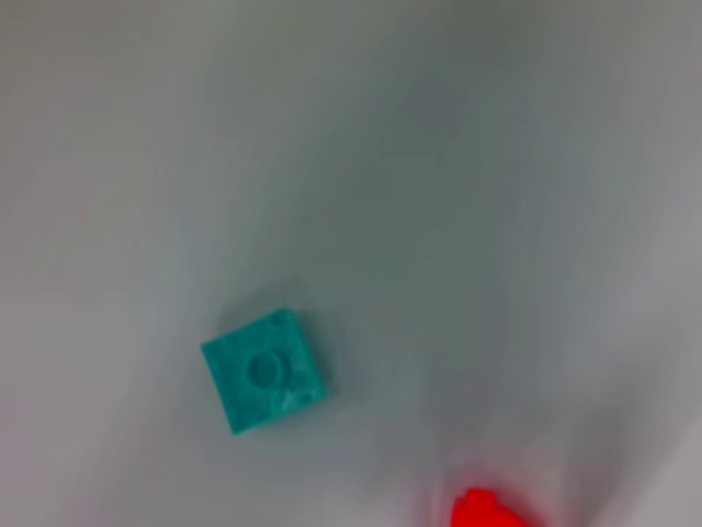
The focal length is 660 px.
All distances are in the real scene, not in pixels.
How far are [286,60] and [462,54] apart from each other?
2.46 inches

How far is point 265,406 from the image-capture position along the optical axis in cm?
21.6

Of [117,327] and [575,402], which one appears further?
[117,327]

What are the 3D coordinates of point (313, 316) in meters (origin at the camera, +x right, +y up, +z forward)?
(-0.015, -0.017, 0.226)

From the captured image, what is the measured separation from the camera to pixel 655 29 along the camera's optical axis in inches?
8.66

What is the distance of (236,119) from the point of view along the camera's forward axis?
241 millimetres

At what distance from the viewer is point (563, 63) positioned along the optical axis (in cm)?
22.4

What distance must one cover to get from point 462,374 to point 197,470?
9.5 cm

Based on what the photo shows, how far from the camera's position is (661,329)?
20.7 centimetres

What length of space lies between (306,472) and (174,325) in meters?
0.068

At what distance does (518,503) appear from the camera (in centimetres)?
20.7

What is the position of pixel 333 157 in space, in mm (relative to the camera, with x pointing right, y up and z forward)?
(-8, 38, 233)

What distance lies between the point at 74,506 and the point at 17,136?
13.9 centimetres

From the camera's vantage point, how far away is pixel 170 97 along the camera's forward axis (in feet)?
0.812

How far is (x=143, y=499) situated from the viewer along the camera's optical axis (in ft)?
0.748

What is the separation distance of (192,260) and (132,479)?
0.254 ft

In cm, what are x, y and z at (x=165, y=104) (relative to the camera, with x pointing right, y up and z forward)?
(-7.1, 5.9, 24.7)

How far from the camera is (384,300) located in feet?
0.730

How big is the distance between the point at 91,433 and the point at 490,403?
138mm
